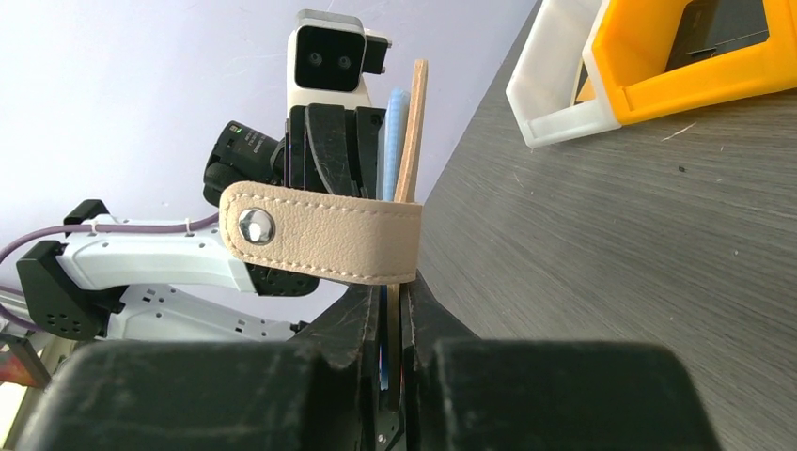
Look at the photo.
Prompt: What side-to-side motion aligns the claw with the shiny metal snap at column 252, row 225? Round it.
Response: Estimate: 3 centimeters left.

